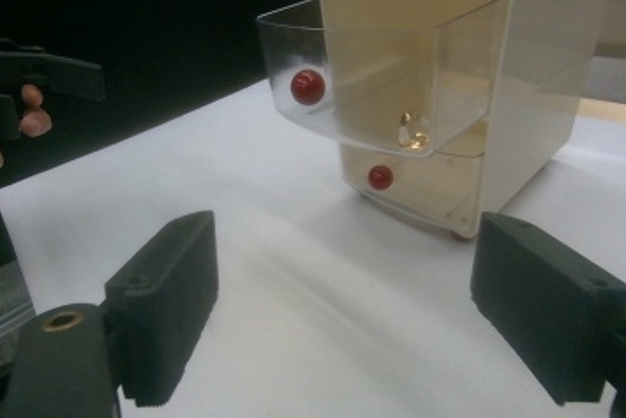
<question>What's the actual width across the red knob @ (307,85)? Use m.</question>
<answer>Around 0.016 m across.</answer>
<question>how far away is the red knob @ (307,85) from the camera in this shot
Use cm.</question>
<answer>Somewhere near 18.6 cm.</answer>
